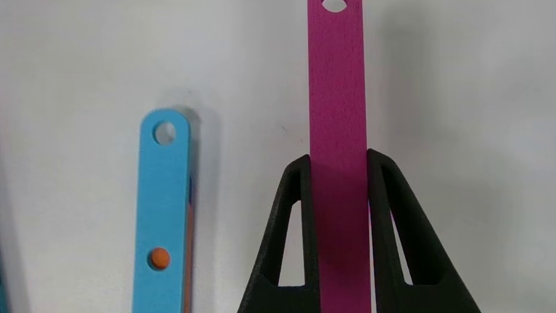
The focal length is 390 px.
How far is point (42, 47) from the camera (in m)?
0.17
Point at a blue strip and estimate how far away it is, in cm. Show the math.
Position in the image: (164, 159)
Edges: (136, 247), (185, 250)
Apparent size = sqrt((185 - 136)^2 + (250 - 247)^2) = 49 px
Real size ≈ 2.0 cm
Depth = focal length * real size / apparent size = 390 * 2.0 / 49 = 15.9 cm
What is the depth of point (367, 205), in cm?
12.6
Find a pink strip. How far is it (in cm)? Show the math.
Position in the image: (336, 28)
Edges: (311, 165), (366, 163)
Apparent size = sqrt((366 - 311)^2 + (165 - 163)^2) = 55 px
Real size ≈ 1.8 cm
Depth = focal length * real size / apparent size = 390 * 1.8 / 55 = 12.8 cm
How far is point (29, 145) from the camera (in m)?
0.17
